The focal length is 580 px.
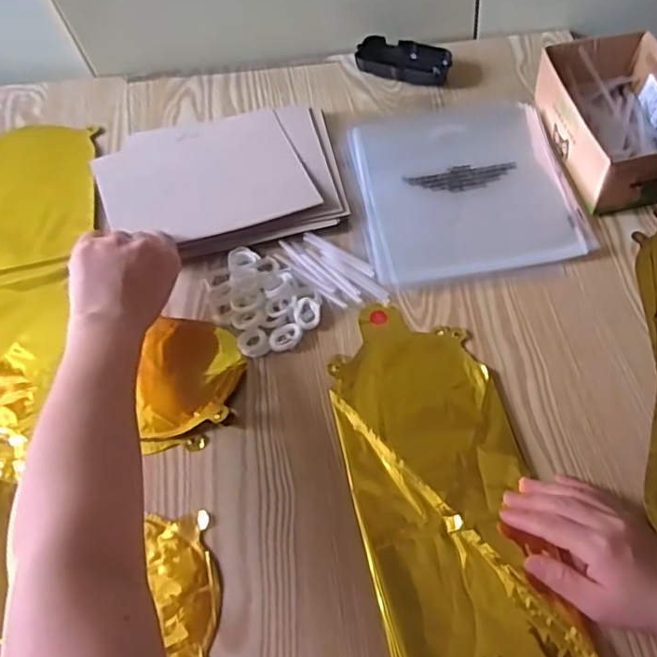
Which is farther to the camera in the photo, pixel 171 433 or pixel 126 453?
pixel 171 433

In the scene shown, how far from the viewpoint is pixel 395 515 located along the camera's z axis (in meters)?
0.431

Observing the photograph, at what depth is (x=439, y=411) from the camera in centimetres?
47.4

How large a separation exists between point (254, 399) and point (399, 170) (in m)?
0.285

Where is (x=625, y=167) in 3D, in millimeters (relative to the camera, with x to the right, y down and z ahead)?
(281, -153, 512)

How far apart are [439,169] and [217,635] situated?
47.2cm

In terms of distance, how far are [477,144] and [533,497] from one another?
39.1 centimetres

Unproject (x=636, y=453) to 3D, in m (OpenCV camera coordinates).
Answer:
(0.250, 0.102, 0.428)

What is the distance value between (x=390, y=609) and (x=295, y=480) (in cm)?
12.3

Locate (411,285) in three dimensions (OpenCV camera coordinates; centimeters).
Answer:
(8.2, -4.0, 54.7)

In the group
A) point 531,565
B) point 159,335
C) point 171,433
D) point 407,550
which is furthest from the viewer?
point 159,335

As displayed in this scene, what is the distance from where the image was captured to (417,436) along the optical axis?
1.526ft

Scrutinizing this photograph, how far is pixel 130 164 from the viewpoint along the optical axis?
66.2 centimetres

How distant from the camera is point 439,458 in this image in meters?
0.452

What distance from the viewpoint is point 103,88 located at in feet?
2.470

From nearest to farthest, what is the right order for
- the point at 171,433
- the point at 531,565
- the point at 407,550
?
1. the point at 531,565
2. the point at 407,550
3. the point at 171,433

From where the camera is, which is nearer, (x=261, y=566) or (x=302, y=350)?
(x=261, y=566)

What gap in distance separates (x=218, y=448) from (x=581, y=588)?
0.297m

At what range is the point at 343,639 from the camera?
0.396 metres

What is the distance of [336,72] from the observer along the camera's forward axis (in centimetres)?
73.7

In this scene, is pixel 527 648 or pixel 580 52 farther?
pixel 580 52

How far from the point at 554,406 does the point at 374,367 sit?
0.523 feet

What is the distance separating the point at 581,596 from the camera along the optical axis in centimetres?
35.0
